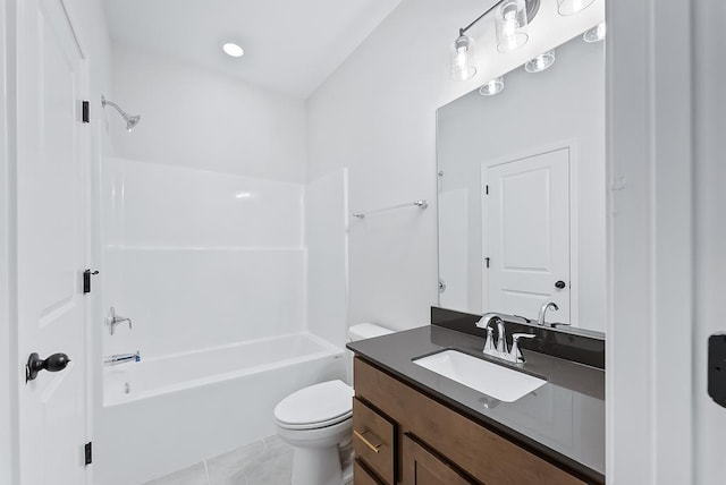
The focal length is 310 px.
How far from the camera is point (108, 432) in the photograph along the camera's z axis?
161cm

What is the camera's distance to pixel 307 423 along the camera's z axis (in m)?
1.44

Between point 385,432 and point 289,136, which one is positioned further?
point 289,136

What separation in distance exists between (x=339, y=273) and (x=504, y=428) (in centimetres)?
183

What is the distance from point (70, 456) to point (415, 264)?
5.34 ft

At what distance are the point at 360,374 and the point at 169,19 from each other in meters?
2.46

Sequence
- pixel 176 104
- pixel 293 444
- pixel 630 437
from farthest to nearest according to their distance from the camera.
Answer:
pixel 176 104
pixel 293 444
pixel 630 437

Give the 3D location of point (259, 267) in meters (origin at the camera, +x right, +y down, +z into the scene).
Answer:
(-0.94, 0.23, 2.82)

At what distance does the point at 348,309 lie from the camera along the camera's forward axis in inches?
93.9

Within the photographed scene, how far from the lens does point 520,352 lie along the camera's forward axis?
1149mm

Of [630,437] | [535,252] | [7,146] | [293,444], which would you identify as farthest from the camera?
[293,444]

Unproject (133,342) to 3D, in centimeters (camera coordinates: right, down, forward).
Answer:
(-166, 73, 226)

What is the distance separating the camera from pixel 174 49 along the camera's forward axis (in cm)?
233

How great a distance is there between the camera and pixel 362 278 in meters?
2.23

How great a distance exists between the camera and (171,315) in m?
2.42

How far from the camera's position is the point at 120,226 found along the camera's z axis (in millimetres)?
2254

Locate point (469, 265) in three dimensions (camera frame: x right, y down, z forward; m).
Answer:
(0.51, 0.11, 1.49)

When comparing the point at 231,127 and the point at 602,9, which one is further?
the point at 231,127

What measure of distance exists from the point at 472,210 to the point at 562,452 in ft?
3.38

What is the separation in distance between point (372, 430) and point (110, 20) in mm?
2858

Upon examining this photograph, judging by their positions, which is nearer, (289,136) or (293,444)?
(293,444)

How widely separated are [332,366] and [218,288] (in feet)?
3.82

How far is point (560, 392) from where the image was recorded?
2.92 ft
